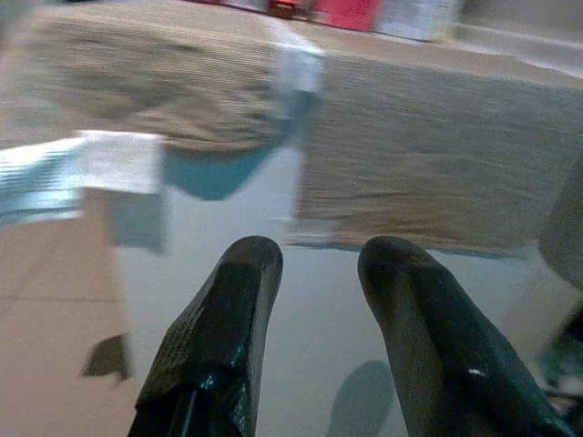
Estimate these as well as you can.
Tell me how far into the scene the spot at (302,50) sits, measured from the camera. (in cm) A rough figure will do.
about 32 cm
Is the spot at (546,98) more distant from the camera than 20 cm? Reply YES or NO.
YES
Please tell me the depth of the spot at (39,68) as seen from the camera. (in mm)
about 290 mm
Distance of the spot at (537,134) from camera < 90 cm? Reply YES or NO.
YES
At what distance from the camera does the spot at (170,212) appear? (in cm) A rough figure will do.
about 41 cm
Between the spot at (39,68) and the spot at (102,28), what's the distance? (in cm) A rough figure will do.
about 6 cm
